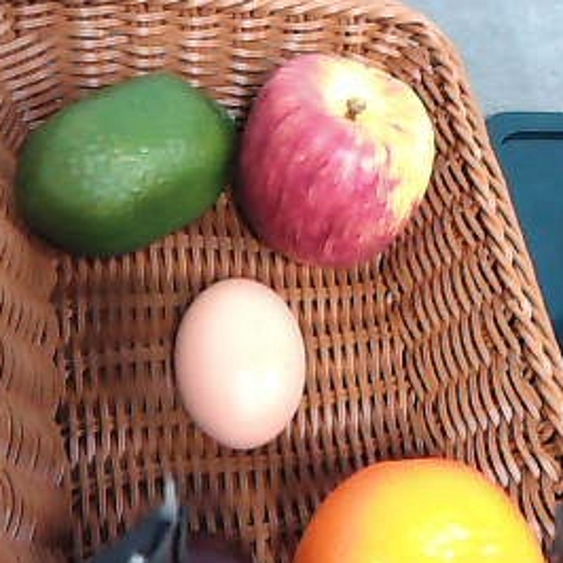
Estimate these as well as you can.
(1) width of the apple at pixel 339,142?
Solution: 6.8 centimeters
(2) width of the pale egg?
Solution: 4.3 centimeters
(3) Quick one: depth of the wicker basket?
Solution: 32.5 centimeters
